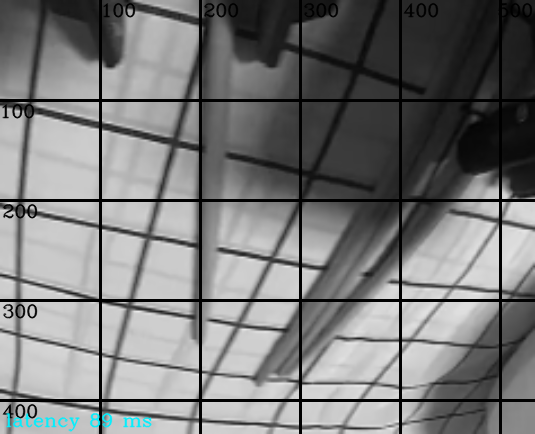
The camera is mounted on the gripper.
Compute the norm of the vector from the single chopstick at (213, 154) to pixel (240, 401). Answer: around 0.148 metres
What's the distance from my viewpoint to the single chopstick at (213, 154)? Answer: around 0.141 metres
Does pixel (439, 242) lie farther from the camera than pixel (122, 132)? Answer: yes
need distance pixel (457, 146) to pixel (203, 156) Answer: around 0.090 metres
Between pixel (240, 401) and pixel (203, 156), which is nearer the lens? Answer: pixel (203, 156)
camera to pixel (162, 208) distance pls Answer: around 0.152 metres
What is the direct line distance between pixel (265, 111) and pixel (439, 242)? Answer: around 0.096 metres
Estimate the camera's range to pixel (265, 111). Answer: around 0.136 metres
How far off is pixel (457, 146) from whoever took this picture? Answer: around 0.152 metres
